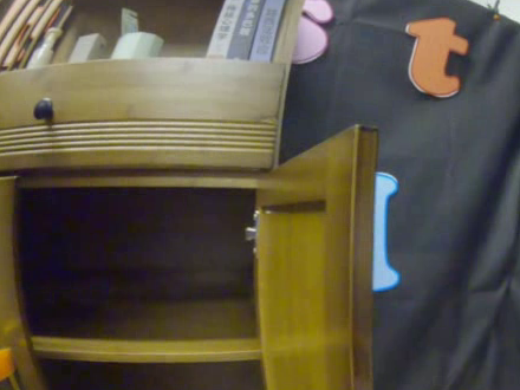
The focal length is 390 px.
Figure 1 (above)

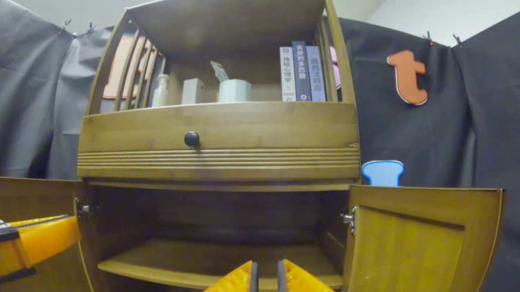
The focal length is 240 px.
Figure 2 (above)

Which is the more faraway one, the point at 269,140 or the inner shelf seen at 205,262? The inner shelf seen at 205,262.
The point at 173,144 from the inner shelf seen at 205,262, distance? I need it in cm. 30.8cm.
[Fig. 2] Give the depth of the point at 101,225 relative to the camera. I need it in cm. 40.3cm.
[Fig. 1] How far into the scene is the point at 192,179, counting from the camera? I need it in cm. 39.9cm.
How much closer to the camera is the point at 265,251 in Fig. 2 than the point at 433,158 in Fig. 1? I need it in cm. 29.3cm.
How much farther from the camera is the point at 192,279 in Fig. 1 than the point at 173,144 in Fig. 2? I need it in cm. 30.8cm.
